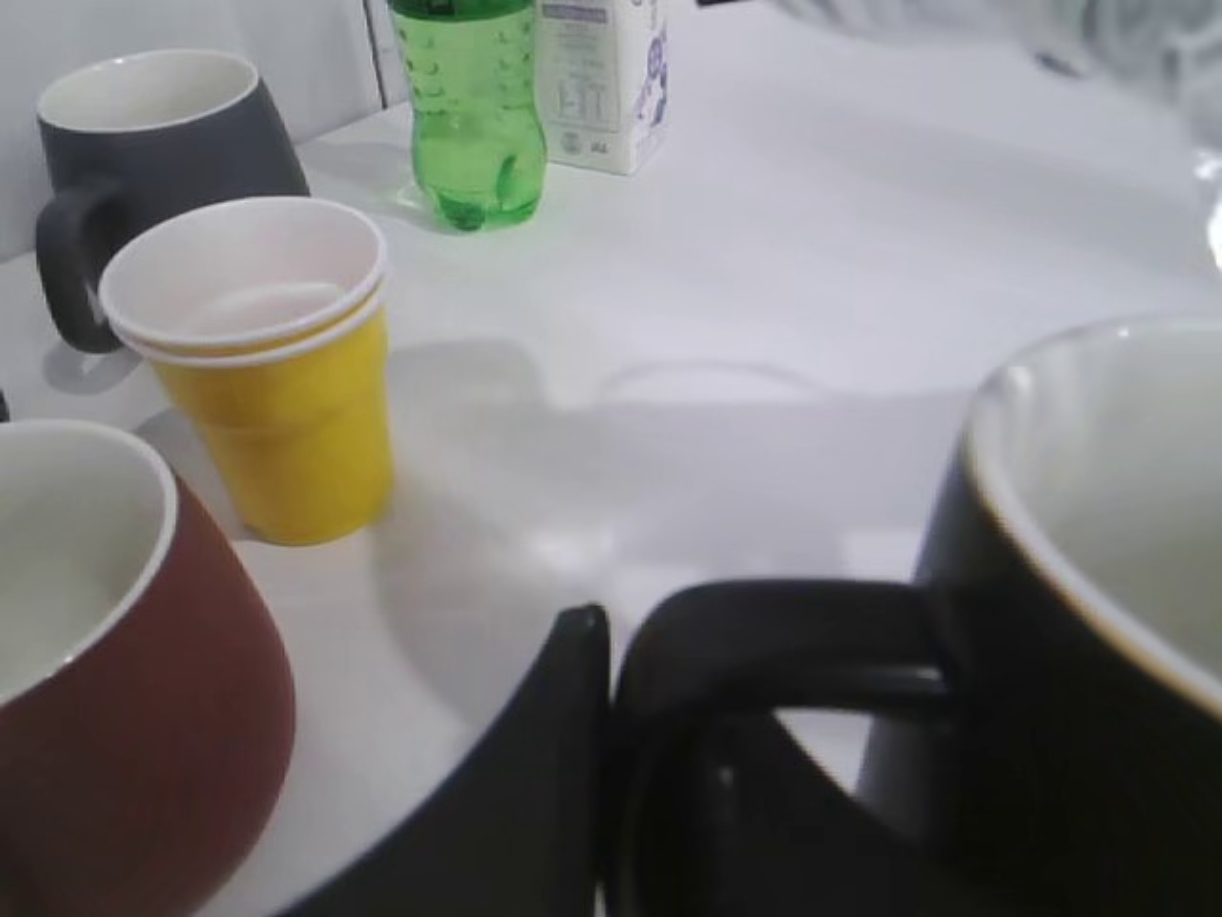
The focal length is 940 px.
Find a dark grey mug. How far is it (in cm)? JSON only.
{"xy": [142, 163], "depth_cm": 32.0}
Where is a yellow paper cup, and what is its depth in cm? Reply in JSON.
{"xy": [268, 371], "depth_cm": 23.0}
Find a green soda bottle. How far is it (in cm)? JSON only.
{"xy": [468, 104], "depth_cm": 38.9}
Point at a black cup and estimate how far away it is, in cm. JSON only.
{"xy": [1087, 631], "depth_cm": 7.1}
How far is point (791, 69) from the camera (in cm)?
56.5
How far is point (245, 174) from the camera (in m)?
0.339
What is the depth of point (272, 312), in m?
0.267
